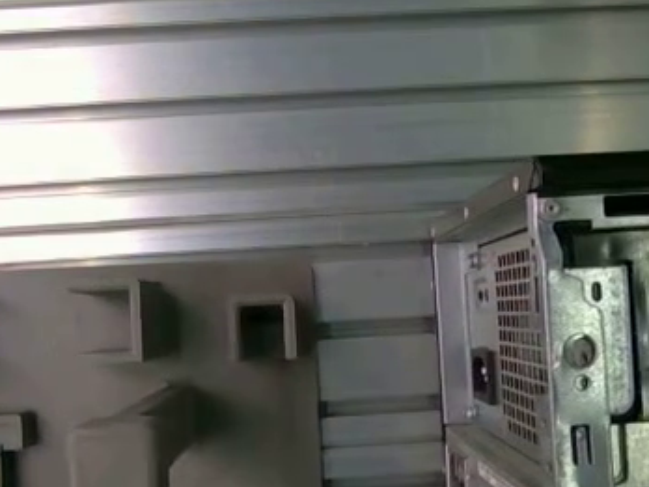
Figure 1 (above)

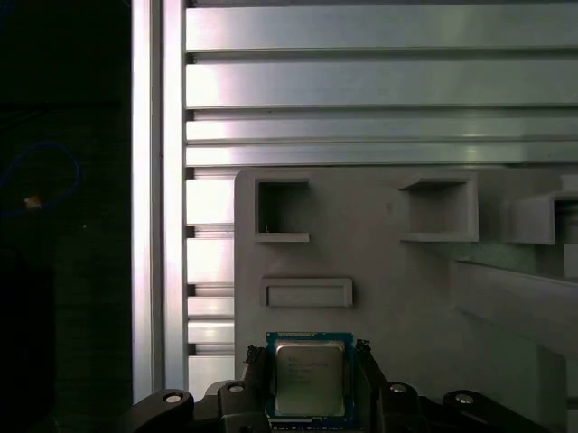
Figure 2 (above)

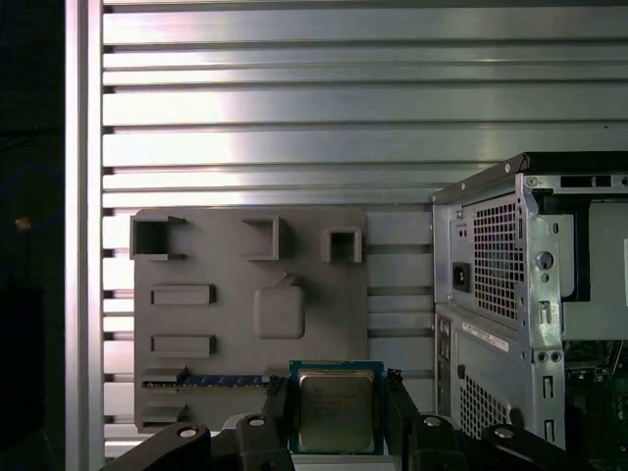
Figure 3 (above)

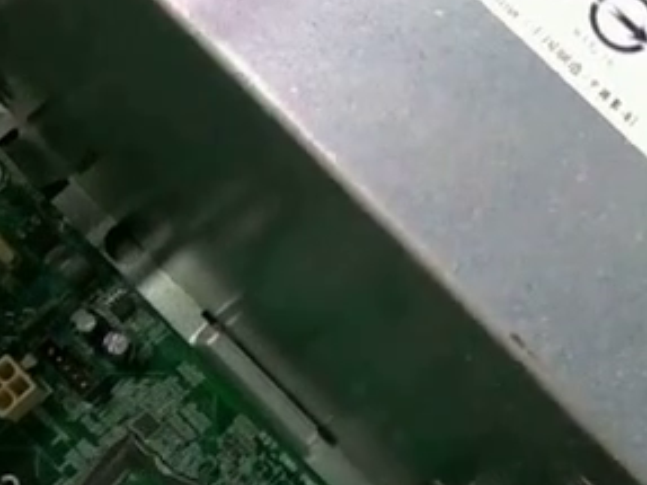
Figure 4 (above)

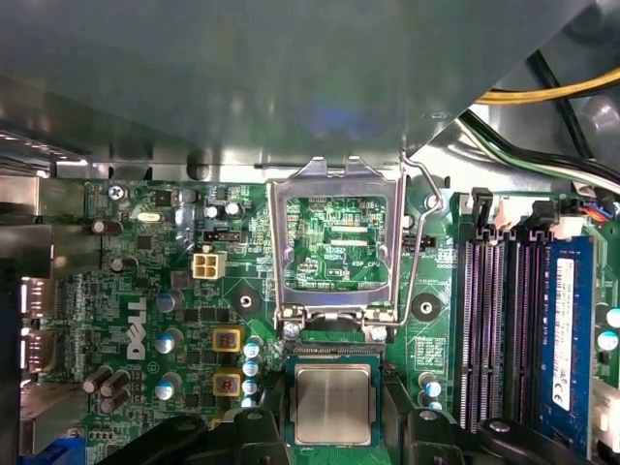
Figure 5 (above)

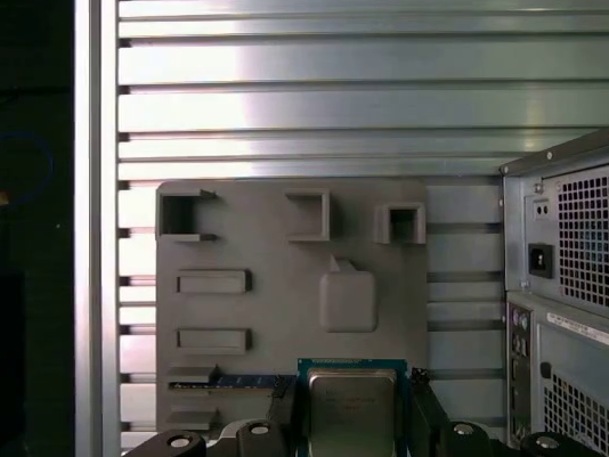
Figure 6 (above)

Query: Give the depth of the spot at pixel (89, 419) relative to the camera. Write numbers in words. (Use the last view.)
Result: thirty-eight centimetres
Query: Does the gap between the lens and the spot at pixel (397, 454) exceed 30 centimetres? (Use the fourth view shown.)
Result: no
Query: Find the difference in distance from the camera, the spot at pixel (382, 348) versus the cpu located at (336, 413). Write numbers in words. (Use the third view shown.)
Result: twenty-two centimetres
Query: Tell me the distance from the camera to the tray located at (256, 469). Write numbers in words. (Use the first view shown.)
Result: thirty-seven centimetres
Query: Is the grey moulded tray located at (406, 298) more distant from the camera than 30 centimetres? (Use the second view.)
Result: no
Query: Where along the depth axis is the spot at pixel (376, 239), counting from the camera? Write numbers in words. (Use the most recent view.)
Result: thirty-five centimetres
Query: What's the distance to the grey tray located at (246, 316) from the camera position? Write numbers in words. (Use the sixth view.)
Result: thirty-seven centimetres
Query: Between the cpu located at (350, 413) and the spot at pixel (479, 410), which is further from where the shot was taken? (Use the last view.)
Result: the spot at pixel (479, 410)
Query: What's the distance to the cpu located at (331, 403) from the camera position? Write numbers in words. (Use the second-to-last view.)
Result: fifteen centimetres
